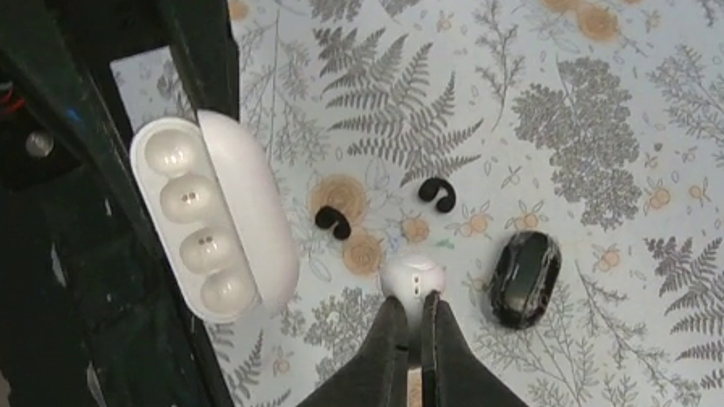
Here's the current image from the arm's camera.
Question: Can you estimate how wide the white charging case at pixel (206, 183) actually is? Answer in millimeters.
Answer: 38 mm

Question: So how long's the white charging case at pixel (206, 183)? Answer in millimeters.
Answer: 62 mm

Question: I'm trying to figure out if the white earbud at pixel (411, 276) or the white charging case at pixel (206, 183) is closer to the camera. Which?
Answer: the white earbud

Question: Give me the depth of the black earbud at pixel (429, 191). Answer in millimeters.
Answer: 436 mm

